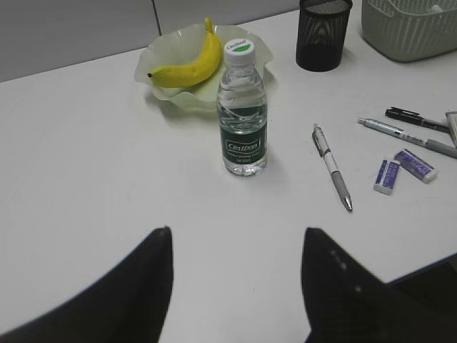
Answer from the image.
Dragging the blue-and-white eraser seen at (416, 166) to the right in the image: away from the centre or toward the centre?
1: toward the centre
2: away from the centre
2
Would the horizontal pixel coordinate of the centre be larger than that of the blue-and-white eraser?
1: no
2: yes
1
